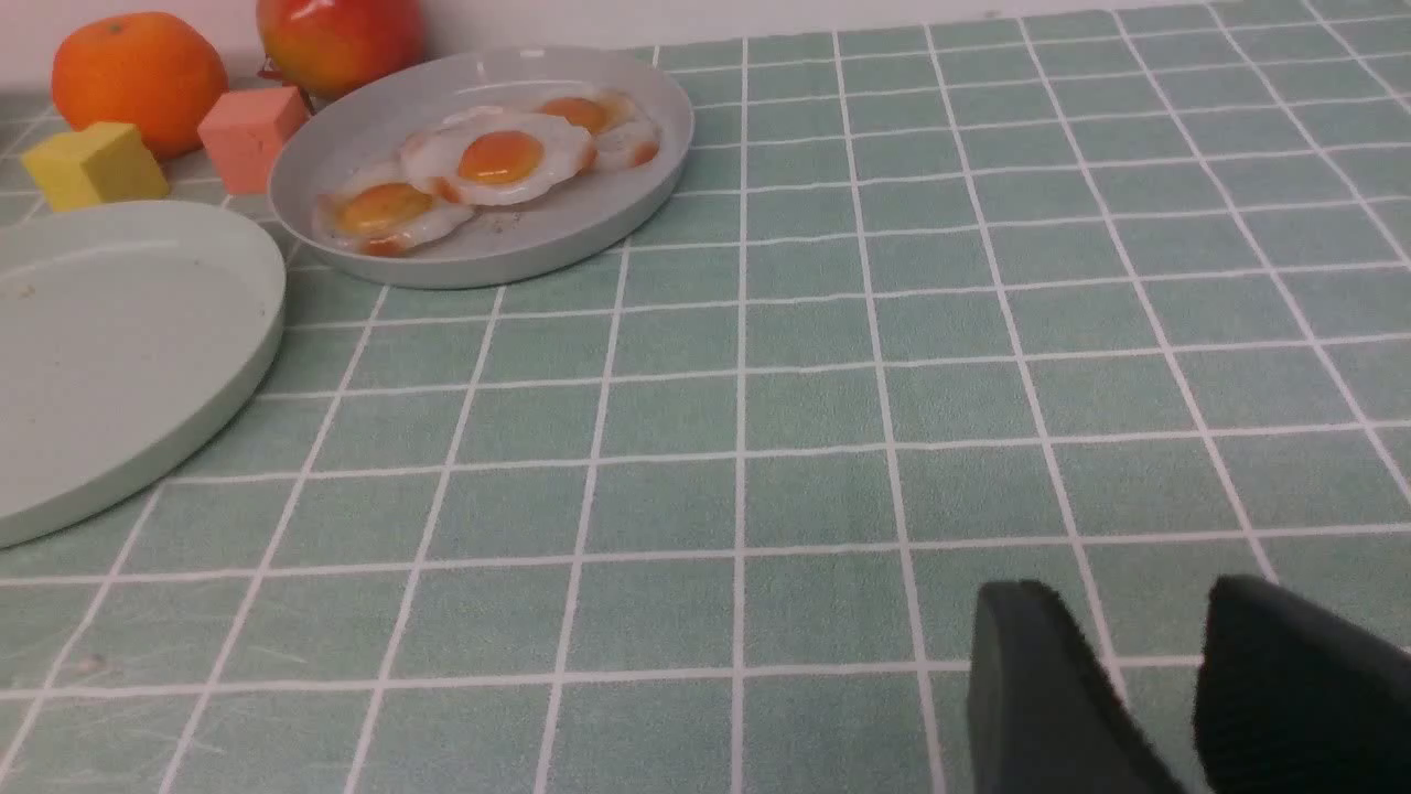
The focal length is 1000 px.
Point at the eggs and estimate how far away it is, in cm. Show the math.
Pixel: (495, 161)
Edge pixels: (401, 167), (594, 149)
Apparent span = √((594 - 401)² + (167 - 149)²) = 194 px
True span ≈ 8.7 cm
Depth = focal length · true span / apparent span = 1000 · 8.7 / 194 = 44.8 cm
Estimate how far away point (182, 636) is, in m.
0.286
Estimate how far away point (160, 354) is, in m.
0.377
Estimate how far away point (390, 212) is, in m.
0.421
